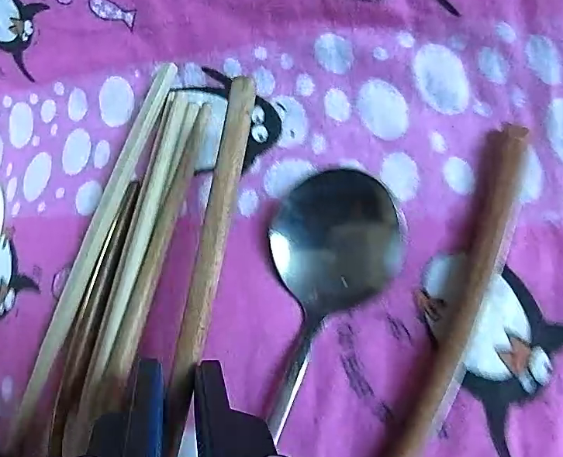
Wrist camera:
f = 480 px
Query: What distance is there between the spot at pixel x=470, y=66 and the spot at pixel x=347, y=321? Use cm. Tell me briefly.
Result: That's roughly 9.2 cm.
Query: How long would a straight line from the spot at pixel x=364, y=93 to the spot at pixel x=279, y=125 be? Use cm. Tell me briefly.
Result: About 3.1 cm apart.
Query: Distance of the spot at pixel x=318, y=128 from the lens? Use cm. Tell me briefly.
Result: I'd estimate 15.8 cm.
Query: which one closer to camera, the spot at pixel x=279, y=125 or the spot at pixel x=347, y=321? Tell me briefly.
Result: The spot at pixel x=347, y=321, I think.
